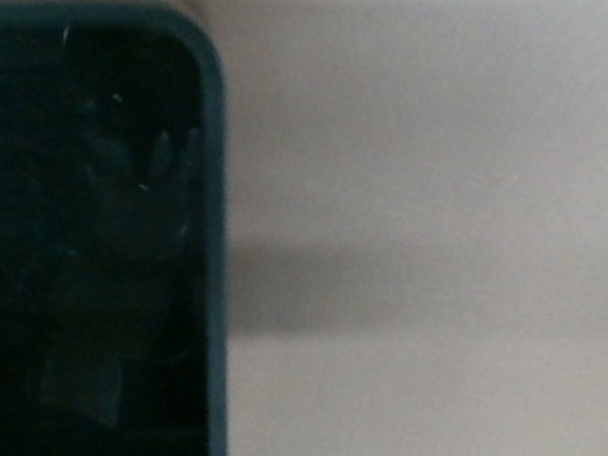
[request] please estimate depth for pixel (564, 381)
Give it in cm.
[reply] 27.6cm
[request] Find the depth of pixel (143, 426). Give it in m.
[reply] 0.263m
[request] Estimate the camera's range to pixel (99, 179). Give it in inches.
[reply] 9.1in
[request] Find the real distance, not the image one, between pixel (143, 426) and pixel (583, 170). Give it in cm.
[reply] 17.3cm
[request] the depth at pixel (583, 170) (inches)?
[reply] 9.6in
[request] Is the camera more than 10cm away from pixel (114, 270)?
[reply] Yep
